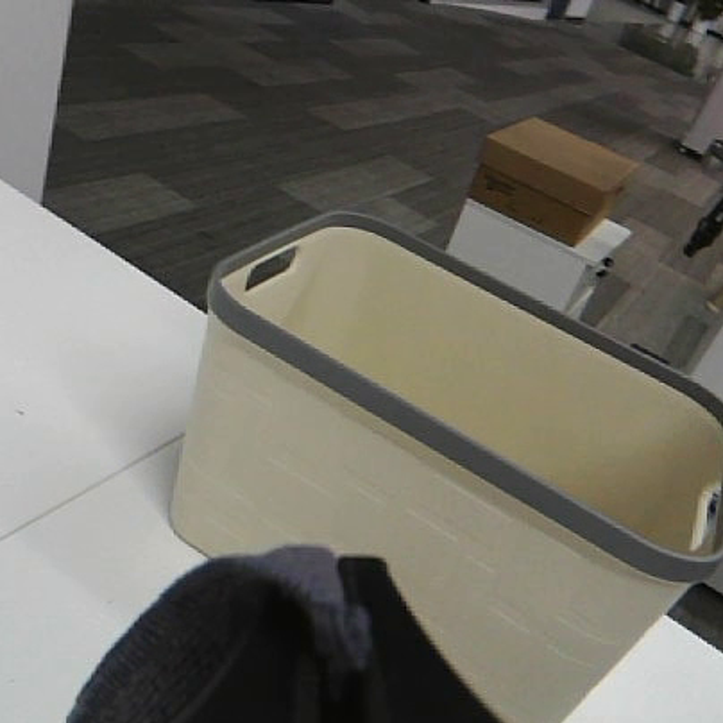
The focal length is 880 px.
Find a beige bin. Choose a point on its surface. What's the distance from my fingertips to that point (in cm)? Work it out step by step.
Where the fingertips would meet: pixel (325, 622), depth ≈ 12.1 cm
Beige bin: pixel (403, 410), depth ≈ 51.8 cm
Forward = object depth - fingertip depth = 51.8 - 12.1 = 39.7 cm
Right of the fingertips ≈ 4.6 cm
Down from the fingertips ≈ -2.0 cm
Distance = √(forward² + right² + down²) = √(39.7² + 4.6² + (-2.0)²) = 40.0 cm
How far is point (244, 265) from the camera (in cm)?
61.4
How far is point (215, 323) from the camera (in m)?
0.564
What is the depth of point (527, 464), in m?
0.753
